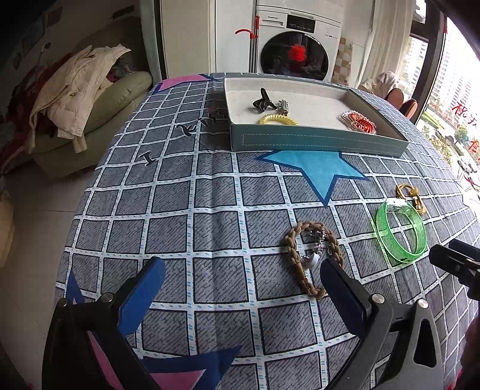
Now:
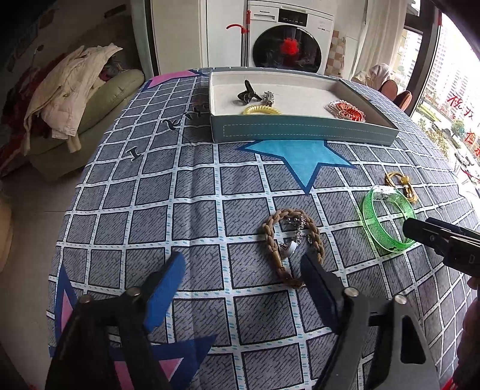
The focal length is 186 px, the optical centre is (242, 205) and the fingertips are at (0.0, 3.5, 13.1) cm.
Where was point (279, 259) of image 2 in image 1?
[302, 271]
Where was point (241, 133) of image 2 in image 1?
[260, 143]
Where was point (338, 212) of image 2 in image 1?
[354, 224]
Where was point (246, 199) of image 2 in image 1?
[268, 210]
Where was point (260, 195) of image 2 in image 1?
[281, 206]
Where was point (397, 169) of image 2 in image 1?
[406, 181]
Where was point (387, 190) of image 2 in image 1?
[398, 203]
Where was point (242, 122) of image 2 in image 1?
[262, 132]
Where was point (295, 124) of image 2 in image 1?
[312, 136]
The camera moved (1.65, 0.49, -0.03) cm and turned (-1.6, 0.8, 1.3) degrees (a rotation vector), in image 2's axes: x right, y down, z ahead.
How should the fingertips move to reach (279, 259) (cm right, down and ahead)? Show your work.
In image 1: (302, 271)
Lens distortion: too large to triangulate
Depth ≈ 12.4 cm
Right of the camera ≈ 2.6 cm
Down from the camera ≈ 3.8 cm
Offset = (right, down, depth) - fingertips = (2.6, 3.8, 12.4) - (0.0, 3.5, 13.1) = (2.6, 0.3, -0.7) cm
Between the fingers? maybe
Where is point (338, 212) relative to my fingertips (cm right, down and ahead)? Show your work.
In image 1: (354, 224)
Lens distortion: too large to triangulate
Depth ≈ 15.3 cm
Right of the camera ≈ 8.8 cm
Down from the camera ≈ 0.6 cm
Offset = (right, down, depth) - fingertips = (8.8, 0.6, 15.3) - (0.0, 3.5, 13.1) = (8.8, -2.9, 2.2) cm
Between the fingers? no
